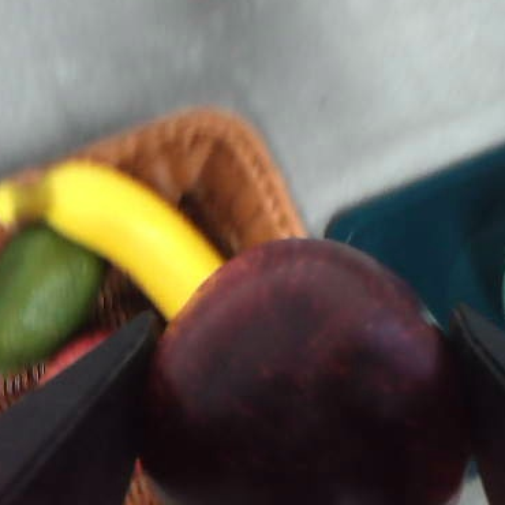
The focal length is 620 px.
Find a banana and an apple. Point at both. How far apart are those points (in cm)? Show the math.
Banana: pixel (100, 208), depth ≈ 30.6 cm
Apple: pixel (303, 382), depth ≈ 9.1 cm
Difference across the image ≈ 10.2 cm
Depth difference = 30.6 - 9.1 = 21.5 cm
Total distance = sqrt(difference across the image^2 + depth difference^2) = sqrt(10.2^2 + 21.5^2) = 23.8 cm
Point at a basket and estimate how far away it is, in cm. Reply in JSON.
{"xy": [204, 157], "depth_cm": 34.2}
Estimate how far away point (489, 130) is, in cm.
40.1
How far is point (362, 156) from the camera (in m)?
0.395
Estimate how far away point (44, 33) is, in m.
0.410
